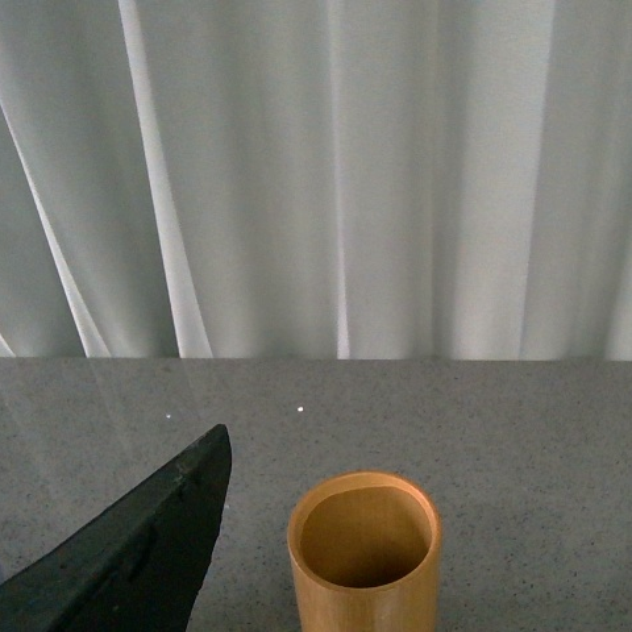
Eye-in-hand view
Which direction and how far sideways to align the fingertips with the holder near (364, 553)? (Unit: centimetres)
Best guess: 2.6 centimetres left.
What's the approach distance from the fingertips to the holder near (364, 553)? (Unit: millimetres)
The holder near (364, 553) is 136 millimetres ahead.
